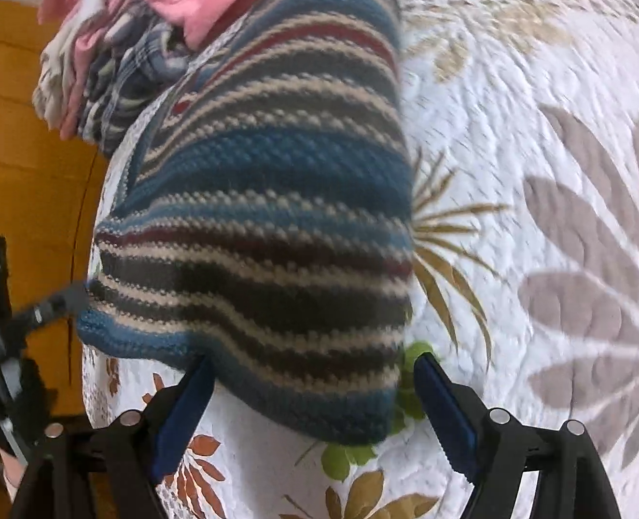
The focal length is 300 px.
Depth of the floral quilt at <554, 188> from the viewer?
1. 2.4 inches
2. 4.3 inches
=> 2.
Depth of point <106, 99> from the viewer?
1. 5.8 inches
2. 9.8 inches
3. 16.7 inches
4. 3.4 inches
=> 3.
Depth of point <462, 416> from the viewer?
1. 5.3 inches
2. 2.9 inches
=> 2.
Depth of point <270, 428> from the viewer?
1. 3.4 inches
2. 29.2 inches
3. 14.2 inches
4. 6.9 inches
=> 4.
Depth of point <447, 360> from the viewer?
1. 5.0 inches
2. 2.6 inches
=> 1.
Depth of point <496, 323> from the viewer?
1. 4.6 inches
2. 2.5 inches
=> 1.
